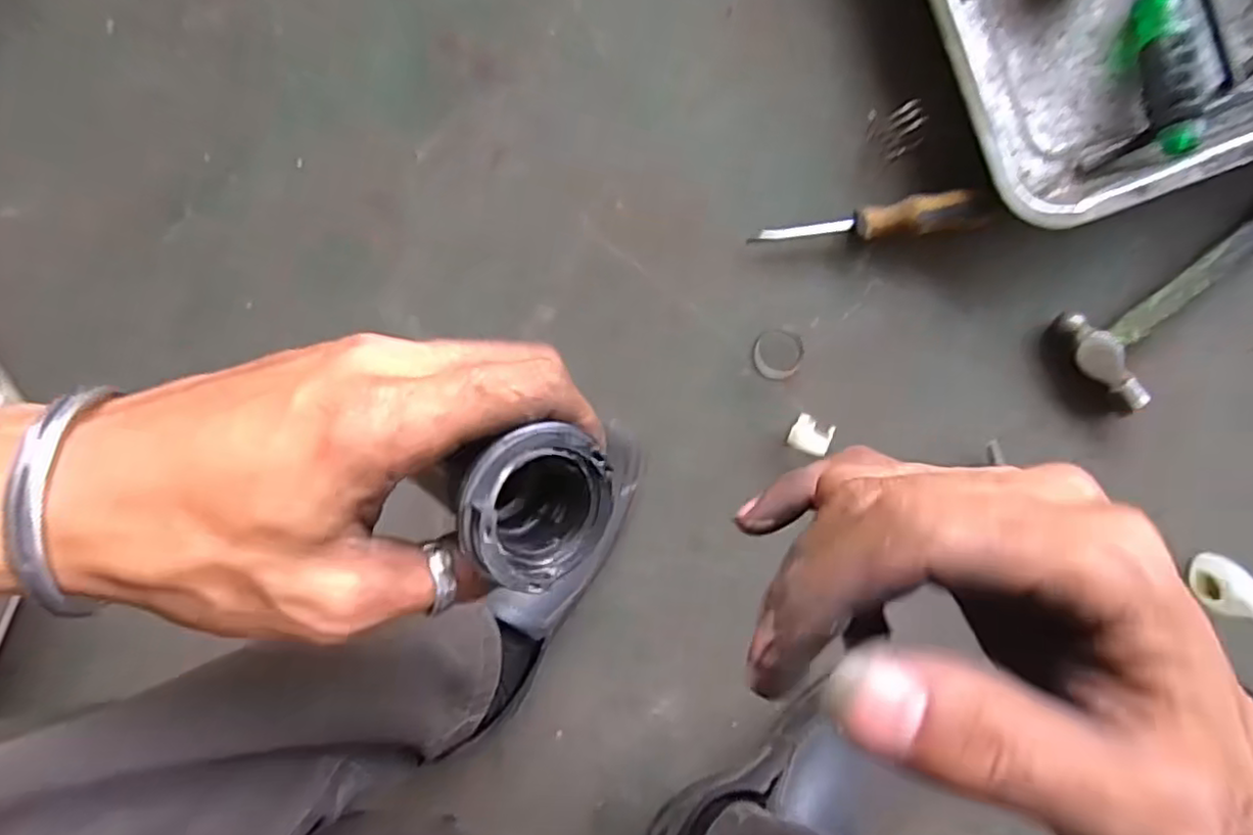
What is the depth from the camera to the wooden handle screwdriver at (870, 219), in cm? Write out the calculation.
Opposite edges: (752, 236), (991, 209)
Actual size across the line of sight ~ 15.8 cm
Apparent size = sqrt((991 - 752)**2 + (236 - 209)**2) = 241 px
Focal length ~ 680 px
Depth = focal length * actual size / apparent size = 680 * 15.8 / 241 = 44.6 cm
